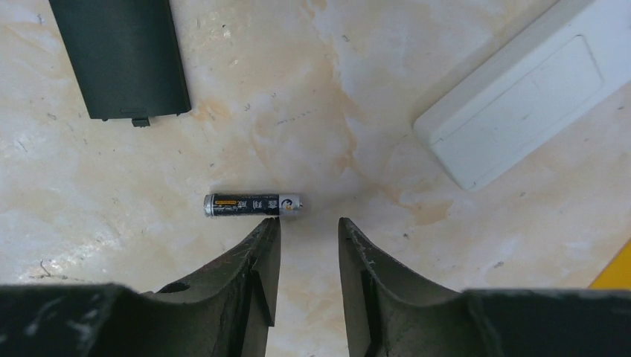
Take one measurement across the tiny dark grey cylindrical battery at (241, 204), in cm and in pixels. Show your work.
Physical size ≈ 4.4 cm
Edges: (204, 204), (301, 204)
Size in the image = 301 − 204 = 97 px
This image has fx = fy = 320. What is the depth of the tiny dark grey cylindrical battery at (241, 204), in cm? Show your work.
Depth = focal length × physical size ÷ size in the image = 320 × 4.4 ÷ 97 = 14.5 cm
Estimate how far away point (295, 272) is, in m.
0.17
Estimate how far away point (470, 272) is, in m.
0.18
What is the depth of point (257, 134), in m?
0.14
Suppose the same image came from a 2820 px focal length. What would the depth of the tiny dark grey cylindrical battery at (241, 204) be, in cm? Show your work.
Depth = focal length × physical size ÷ size in the image = 2820 × 4.4 ÷ 97 = 127.9 cm
